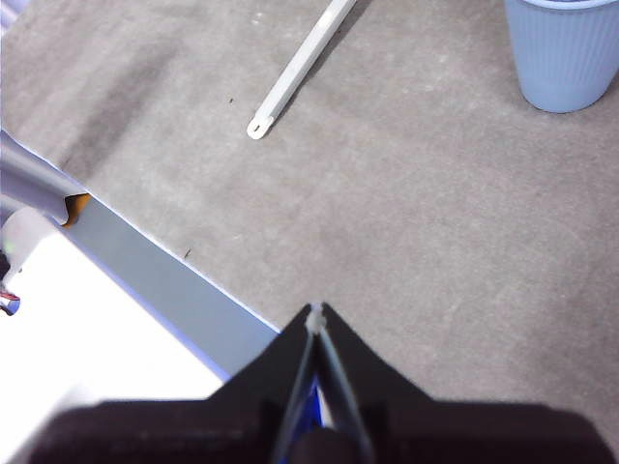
From the lens, the spot at [314, 351] is about 113 millimetres away.
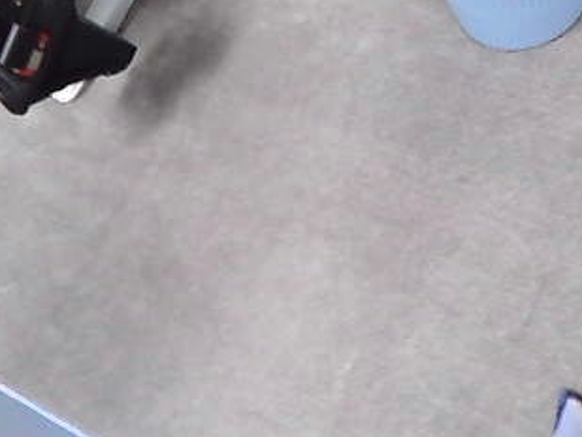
From the lens, the spot at [409, 394] is about 335 millimetres away.
